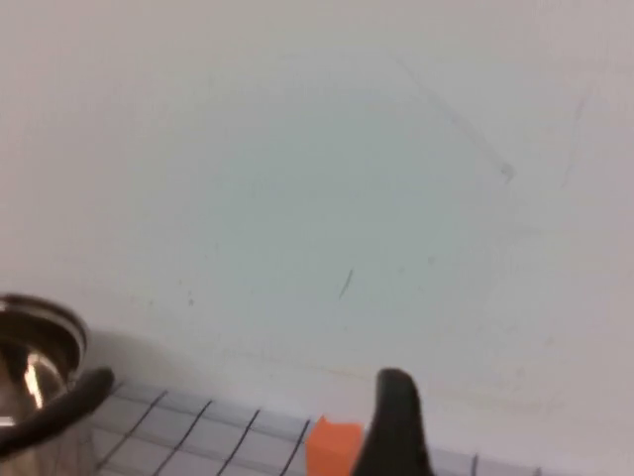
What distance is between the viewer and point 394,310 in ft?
1.622

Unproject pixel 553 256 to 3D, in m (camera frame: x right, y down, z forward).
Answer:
(0.172, 0.004, 0.437)

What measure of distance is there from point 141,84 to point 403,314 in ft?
0.925

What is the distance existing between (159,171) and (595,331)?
0.368 metres

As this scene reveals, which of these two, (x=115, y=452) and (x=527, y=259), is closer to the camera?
(x=527, y=259)

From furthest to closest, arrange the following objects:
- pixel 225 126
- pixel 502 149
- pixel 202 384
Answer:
pixel 202 384 > pixel 225 126 > pixel 502 149

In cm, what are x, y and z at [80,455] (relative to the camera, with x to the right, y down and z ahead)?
(-17.0, 14.8, 44.0)

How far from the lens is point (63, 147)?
0.530 metres

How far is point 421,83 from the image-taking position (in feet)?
1.369

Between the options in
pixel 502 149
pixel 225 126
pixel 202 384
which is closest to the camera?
pixel 502 149

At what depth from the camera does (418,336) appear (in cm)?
49.8

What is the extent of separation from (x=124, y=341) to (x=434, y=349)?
0.304m

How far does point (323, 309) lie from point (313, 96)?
0.179 m

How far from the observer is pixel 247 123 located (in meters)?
0.469

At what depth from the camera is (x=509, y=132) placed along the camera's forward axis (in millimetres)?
412

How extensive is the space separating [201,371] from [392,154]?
286 millimetres

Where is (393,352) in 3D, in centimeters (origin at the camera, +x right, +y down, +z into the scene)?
(6.7, 8.6, 51.1)

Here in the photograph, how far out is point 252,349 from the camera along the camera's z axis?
1.814ft

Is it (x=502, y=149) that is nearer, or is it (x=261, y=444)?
(x=502, y=149)

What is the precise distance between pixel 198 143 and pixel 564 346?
32.8 cm

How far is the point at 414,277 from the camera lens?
0.477 metres

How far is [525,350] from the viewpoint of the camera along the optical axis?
474mm

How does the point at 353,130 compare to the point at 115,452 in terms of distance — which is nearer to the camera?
the point at 353,130
